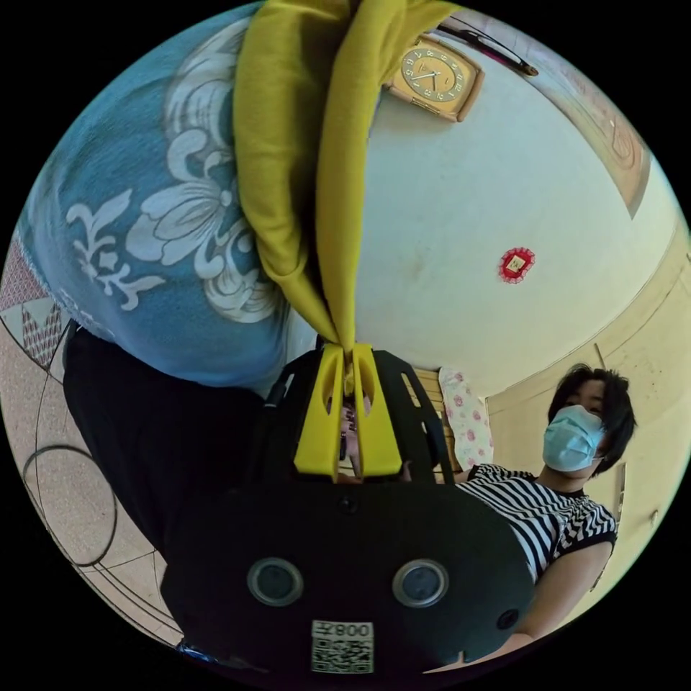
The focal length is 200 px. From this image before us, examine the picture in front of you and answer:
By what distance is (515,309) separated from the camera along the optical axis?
4.995 ft

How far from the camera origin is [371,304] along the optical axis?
180.3 centimetres

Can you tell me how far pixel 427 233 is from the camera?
114.4 cm

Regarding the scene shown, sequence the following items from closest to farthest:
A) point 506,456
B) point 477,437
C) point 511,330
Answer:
1. point 511,330
2. point 477,437
3. point 506,456

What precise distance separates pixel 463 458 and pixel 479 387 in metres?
1.471

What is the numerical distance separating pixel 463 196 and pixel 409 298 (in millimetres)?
933

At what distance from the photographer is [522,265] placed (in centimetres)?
114.1

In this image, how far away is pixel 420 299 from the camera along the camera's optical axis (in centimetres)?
165.9

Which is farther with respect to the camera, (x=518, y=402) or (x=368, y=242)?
(x=518, y=402)

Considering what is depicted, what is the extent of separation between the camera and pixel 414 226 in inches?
44.15

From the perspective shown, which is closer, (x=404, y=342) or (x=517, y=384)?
(x=404, y=342)

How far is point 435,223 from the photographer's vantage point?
1073 millimetres

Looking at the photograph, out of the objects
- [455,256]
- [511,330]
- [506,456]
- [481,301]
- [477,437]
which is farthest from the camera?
[506,456]

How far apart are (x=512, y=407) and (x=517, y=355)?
1.322m

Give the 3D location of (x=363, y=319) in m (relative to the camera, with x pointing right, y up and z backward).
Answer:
(0.147, 0.329, -1.993)

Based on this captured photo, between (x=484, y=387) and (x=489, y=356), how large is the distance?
113.0 cm

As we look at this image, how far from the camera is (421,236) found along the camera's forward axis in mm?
1172

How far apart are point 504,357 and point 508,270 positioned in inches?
57.76

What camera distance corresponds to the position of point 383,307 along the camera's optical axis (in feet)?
5.945

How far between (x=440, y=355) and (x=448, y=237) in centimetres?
155.9

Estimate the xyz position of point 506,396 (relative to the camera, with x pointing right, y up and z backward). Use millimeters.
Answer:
(2907, -808, -2994)

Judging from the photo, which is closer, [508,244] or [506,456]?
[508,244]

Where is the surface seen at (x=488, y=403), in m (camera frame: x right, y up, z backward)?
(2.779, -1.014, -3.371)
